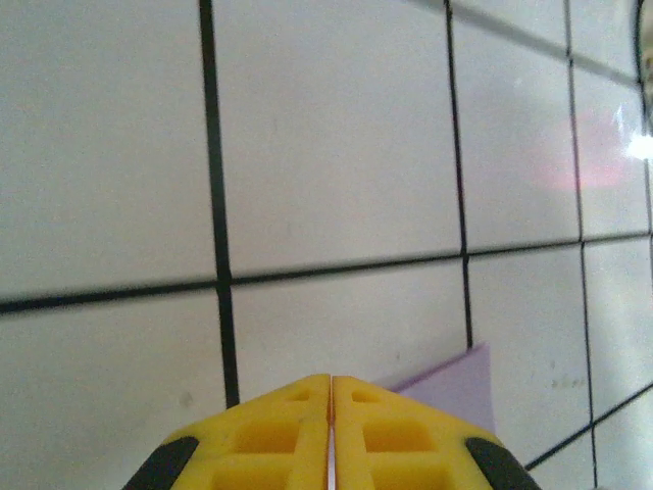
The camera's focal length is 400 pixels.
Please tell me the depth of point (408, 96) as seen from the camera. Use inches. Answer in a sentence.
Answer:
The range from the camera to point (408, 96) is 5.8 in.
Quick check: how far is point (318, 286) from point (307, 183)? Use inches. Answer in a sentence.
Answer:
As the crow flies, point (318, 286) to point (307, 183) is 1.2 in.
which is nearer, point (493, 307) or point (565, 130)
Answer in a sentence.
Answer:
In this photo, of point (493, 307) and point (565, 130), the one closer to the camera is point (493, 307).
Which one is farther, camera-wise: point (148, 402) or point (432, 390)? Answer in a sentence.
Answer:
Given point (148, 402) and point (432, 390), the farther one from the lens is point (432, 390).
What depth would a depth sensor at the camera report for point (307, 183)? Use inches. Answer in a sentence.
Answer:
The distance from the camera to point (307, 183) comes out to 4.8 in.
In three-dimensional space, how far apart are point (493, 307) and point (148, 402)? Use inches. Answer in a sentence.
Answer:
The estimated distance from point (148, 402) to point (493, 307) is 5.4 in.
Find the depth of point (318, 286). Use inches. Answer in a sentence.
Answer:
Point (318, 286) appears at a camera distance of 4.9 in.
Compute the norm of the vector from point (565, 130) to point (408, 96). Use inches. Answer in a sentence.
Answer:
The actual distance between point (565, 130) and point (408, 96) is close to 4.6 in.
